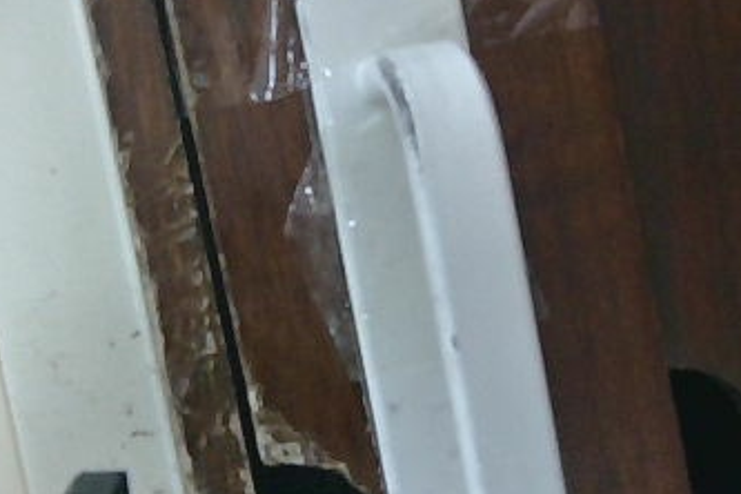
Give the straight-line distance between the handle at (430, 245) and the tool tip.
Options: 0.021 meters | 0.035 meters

0.035 meters

